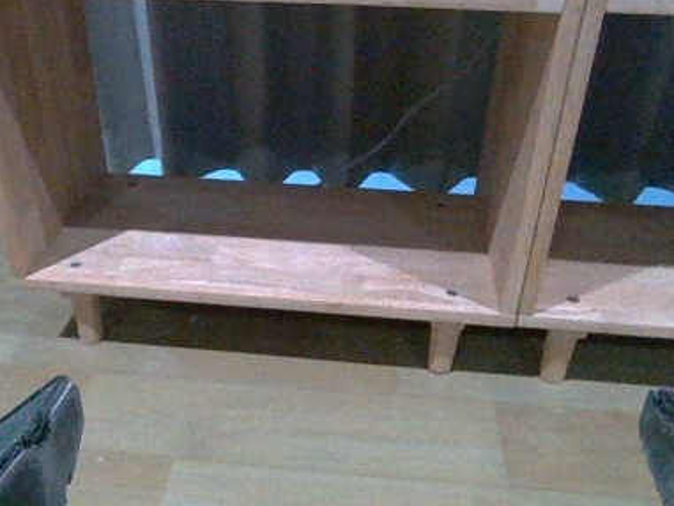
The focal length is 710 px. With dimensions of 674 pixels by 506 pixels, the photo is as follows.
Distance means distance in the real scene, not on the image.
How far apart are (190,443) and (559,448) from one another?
408 millimetres

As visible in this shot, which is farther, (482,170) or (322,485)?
(482,170)

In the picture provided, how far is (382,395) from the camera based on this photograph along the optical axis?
0.844 metres

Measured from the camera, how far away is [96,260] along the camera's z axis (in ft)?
2.798

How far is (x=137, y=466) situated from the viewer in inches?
29.00

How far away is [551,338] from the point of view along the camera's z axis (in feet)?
2.759

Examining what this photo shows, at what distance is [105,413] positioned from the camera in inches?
31.40

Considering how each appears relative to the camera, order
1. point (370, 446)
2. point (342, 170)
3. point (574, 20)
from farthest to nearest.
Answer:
point (342, 170), point (370, 446), point (574, 20)

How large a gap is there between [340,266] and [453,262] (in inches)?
5.50

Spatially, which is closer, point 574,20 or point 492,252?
point 574,20

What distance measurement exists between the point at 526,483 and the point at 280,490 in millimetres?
257

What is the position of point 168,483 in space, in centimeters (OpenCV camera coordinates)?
(-17.4, 23.9, 71.9)

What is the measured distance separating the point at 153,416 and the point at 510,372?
438 millimetres

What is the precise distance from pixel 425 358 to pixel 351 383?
10.8 centimetres

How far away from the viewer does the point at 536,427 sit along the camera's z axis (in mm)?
817

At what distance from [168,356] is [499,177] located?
45.9 cm

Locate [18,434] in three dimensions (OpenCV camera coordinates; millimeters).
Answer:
(-38, 22, 82)

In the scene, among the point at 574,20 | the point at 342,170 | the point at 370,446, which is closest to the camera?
the point at 574,20

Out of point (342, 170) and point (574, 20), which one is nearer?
point (574, 20)

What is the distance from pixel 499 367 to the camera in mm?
895

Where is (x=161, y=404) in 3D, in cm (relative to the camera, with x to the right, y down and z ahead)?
(-20.5, 17.7, 81.3)

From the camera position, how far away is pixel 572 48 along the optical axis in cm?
63.0

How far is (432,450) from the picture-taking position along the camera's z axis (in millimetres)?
778
